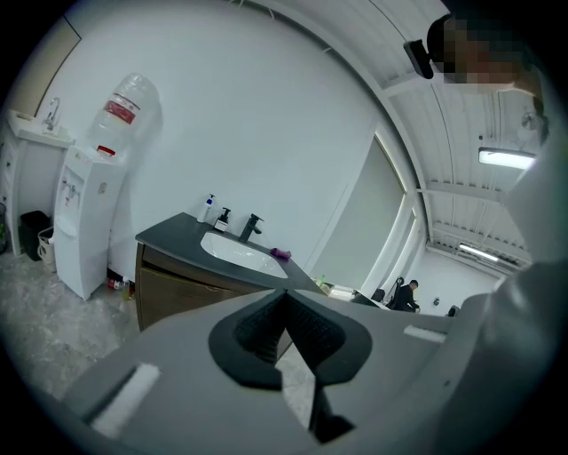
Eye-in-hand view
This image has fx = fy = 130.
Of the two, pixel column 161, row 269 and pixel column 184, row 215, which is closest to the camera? Pixel column 161, row 269
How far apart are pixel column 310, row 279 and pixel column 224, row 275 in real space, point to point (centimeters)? 51.7 cm
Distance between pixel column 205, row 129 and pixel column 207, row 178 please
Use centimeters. 29.0 cm
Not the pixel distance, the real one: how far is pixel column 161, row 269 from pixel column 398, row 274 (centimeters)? 410.2 cm
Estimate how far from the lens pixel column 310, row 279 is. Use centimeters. 74.0 cm
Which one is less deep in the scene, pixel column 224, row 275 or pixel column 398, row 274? Pixel column 224, row 275
